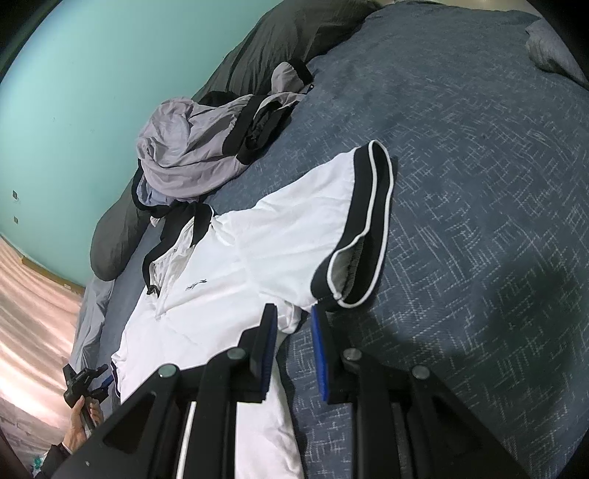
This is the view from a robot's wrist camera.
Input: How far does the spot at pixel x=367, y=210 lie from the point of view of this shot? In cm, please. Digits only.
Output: 16.7
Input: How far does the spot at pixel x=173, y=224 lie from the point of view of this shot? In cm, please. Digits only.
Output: 50.1
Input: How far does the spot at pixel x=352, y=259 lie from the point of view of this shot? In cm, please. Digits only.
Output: 15.6
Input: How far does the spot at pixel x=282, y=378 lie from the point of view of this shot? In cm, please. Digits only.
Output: 15.5
